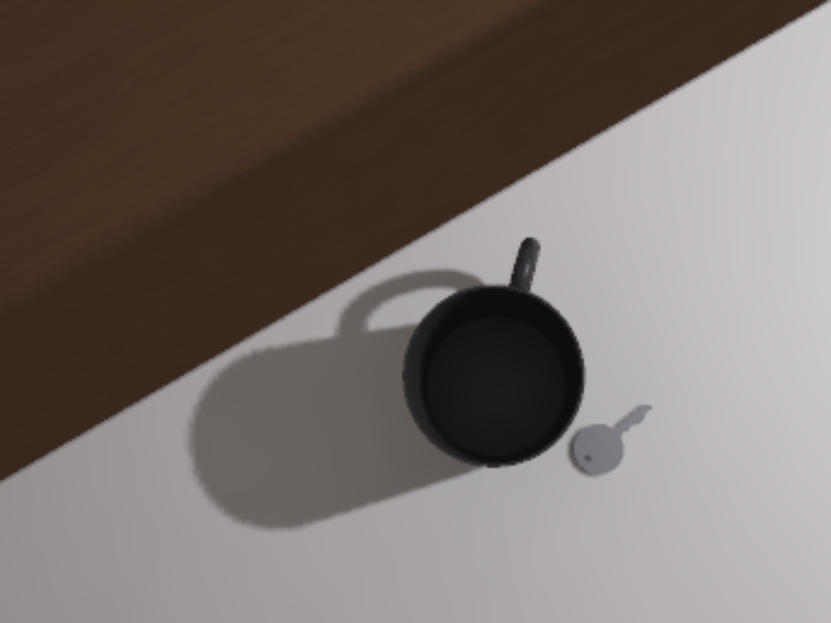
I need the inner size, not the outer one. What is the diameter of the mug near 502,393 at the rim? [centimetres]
8.2 cm
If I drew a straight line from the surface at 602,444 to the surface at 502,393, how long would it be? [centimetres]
6.1 cm
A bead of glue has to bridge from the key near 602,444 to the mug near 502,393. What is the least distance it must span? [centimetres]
1.2 cm
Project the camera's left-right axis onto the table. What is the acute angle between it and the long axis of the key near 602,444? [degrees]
58°
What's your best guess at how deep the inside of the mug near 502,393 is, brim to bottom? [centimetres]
10.2 cm
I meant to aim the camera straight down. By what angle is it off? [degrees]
8°
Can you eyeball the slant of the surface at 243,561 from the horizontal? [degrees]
0°
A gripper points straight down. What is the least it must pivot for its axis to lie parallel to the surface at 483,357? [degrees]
90°
